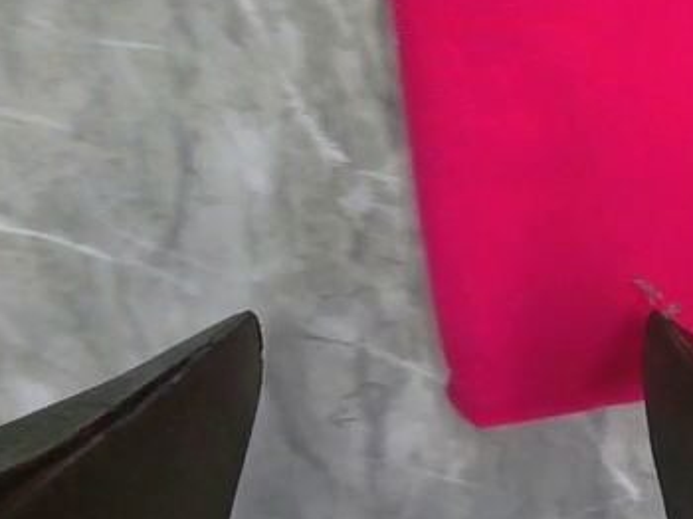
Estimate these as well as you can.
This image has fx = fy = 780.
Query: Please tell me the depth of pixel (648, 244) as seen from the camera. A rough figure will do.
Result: 6 in
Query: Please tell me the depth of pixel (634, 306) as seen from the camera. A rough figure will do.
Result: 6 in
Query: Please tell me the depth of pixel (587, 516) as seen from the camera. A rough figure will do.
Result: 7 in
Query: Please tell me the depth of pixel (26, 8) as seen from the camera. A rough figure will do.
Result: 6 in
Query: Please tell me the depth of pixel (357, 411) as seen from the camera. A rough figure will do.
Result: 7 in
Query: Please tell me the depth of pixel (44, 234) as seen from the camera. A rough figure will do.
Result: 6 in
